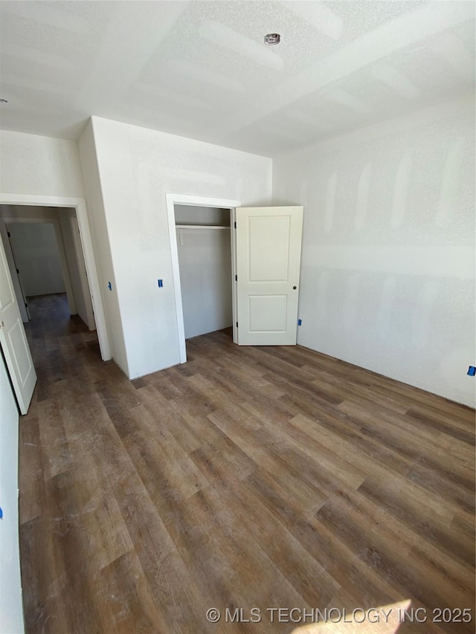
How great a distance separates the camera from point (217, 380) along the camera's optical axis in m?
3.03

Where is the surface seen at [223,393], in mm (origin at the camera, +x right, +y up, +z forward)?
(-156, -824, 2758)

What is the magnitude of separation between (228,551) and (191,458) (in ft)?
2.25

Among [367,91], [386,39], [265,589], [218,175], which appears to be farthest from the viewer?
[218,175]

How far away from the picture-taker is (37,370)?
3.32 m

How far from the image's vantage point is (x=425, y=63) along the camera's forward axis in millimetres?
1677

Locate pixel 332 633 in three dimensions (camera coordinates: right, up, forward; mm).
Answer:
(398, -1340, 1084)

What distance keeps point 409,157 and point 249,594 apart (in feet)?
11.4

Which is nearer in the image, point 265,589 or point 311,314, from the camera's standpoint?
point 265,589

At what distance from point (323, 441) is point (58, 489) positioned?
6.38 ft

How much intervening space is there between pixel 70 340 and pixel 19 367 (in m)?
1.94

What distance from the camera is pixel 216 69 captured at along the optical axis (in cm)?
170

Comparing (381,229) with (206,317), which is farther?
(206,317)

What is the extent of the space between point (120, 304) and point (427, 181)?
10.8 feet

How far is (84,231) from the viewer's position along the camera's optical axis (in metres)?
3.09

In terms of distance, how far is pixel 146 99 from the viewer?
2.06 m

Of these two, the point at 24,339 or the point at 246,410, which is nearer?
the point at 246,410

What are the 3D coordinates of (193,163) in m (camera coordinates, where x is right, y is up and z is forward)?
(-0.53, 1.80, 3.00)

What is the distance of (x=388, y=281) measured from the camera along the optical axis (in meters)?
2.79

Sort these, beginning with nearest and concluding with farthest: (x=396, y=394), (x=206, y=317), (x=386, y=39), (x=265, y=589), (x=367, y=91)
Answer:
1. (x=265, y=589)
2. (x=386, y=39)
3. (x=367, y=91)
4. (x=396, y=394)
5. (x=206, y=317)

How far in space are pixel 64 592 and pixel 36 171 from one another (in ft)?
11.2

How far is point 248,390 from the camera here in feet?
9.19

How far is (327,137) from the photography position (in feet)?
9.68
